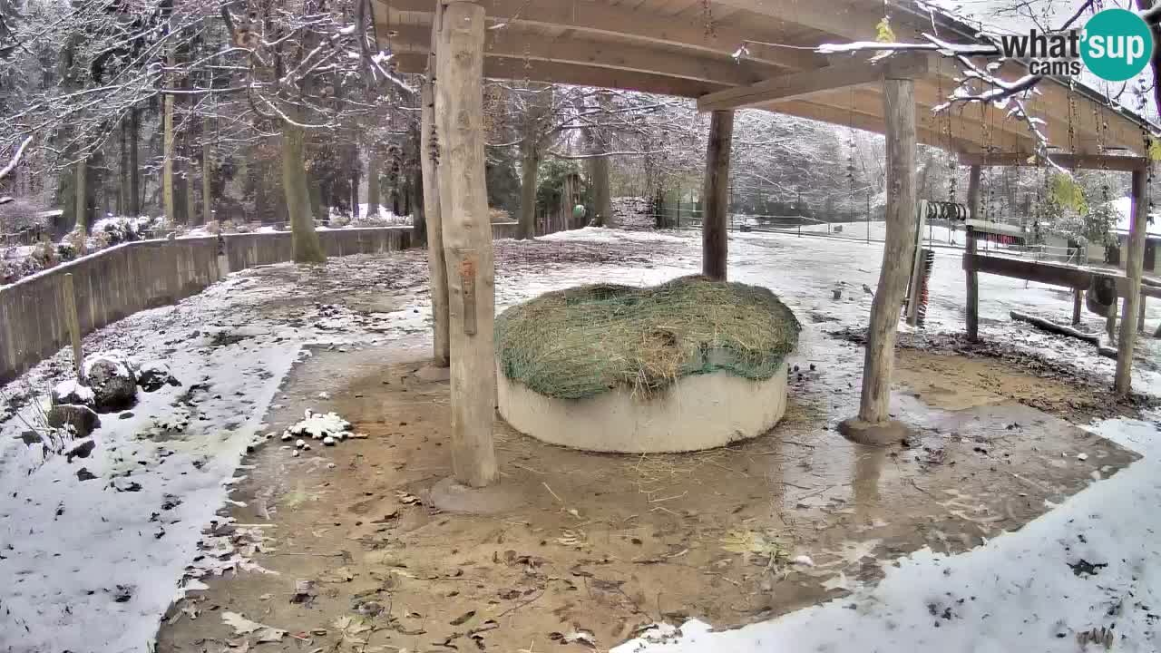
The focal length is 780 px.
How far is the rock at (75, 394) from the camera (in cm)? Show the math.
Edges: (51, 391), (94, 393)
True size ≈ 32.2 cm
Size in pixels = √((94 − 51)² + (393 − 391)²) = 43 px
Distance = focal length × true size / size in pixels = 780 × 32.2 / 43 = 584.1 cm
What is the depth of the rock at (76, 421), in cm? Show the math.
Edges: (50, 407), (99, 426)
True size ≈ 37.9 cm
Size in pixels = √((99 − 50)² + (426 − 407)²) = 53 px
Distance = focal length × true size / size in pixels = 780 × 37.9 / 53 = 557.8 cm
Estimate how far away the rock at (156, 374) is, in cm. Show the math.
Edges: (137, 381), (180, 382)
True size ≈ 37.2 cm
Size in pixels = √((180 − 137)² + (382 − 381)²) = 43 px
Distance = focal length × true size / size in pixels = 780 × 37.2 / 43 = 674.8 cm
